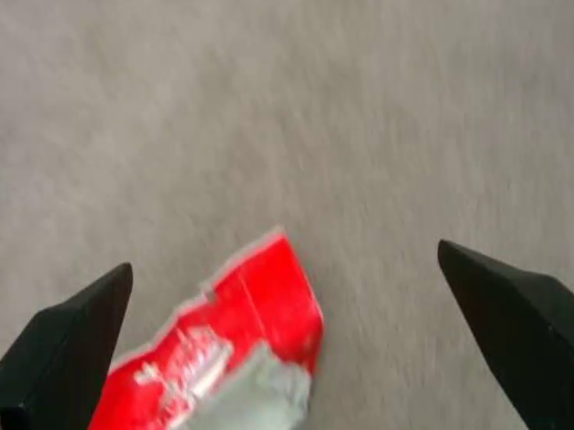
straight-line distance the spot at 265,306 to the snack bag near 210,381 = 5 centimeters
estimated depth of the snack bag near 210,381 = 22 centimeters
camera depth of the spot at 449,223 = 30 centimeters
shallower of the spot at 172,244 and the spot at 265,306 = The spot at 265,306
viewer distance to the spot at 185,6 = 41 centimeters
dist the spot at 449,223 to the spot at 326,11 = 21 centimeters
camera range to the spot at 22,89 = 37 centimeters
